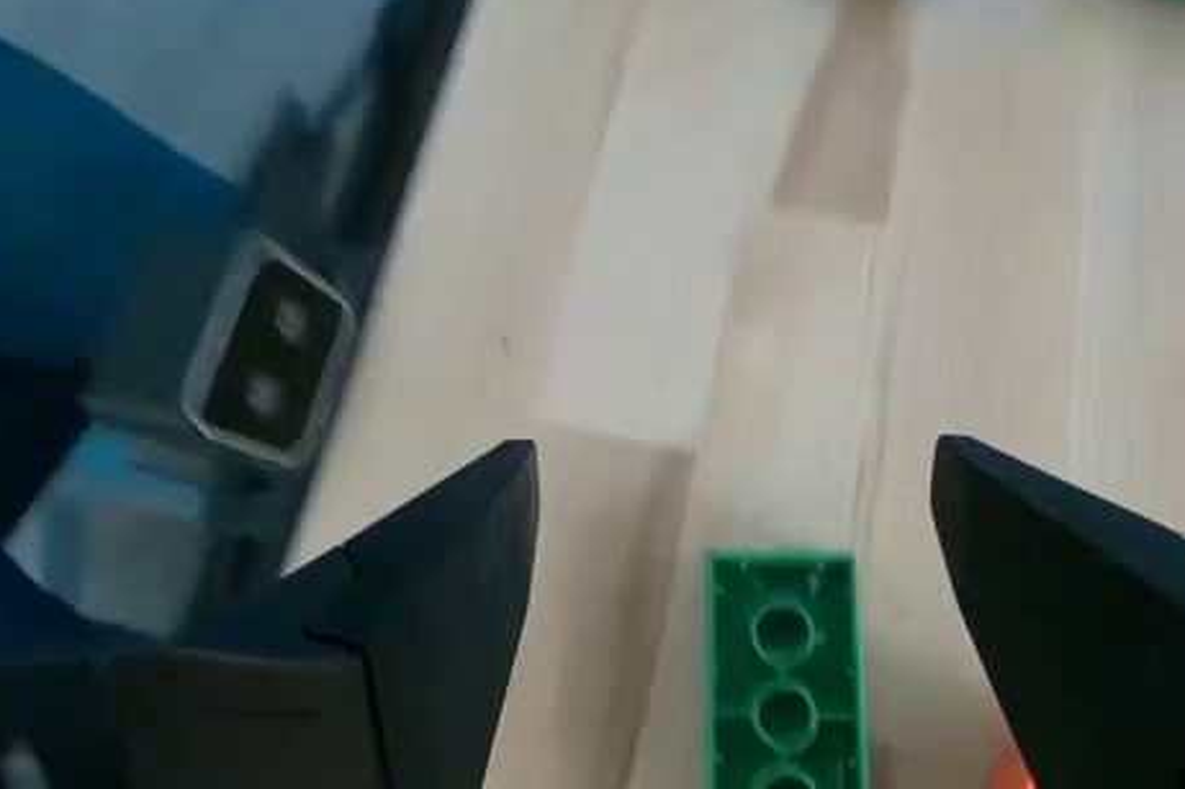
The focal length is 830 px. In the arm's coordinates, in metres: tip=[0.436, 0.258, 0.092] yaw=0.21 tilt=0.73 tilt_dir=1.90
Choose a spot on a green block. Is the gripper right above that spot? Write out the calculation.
Green block: pixel (785, 607)
Going straight down, the gripper lands at: (750, 540)
Error right in the image ≈ 0.006 m
Error up in the image ≈ -0.014 m
Image right, in the arm's axes = (cos(yaw), sin(yaw)) = (cos(0.21), sin(0.21)) = (0.978, 0.208)
Image up, in the arm's axes = (-sin(yaw), cos(yaw)) = (-0.208, 0.978)
Move = error right × image right + error up × image up = 0.006 × (0.978, 0.208) + (-0.014) × (-0.208, 0.978) = (0.009, -0.012) m
New position = tip + move = (0.436, 0.258) + (0.009, -0.012) = (0.445, 0.246) m
Distance to move = √(0.009² + (-0.012)²) = 0.015 m
Lined up (within 0.02 m)? 0.015 < 0.02, so yes
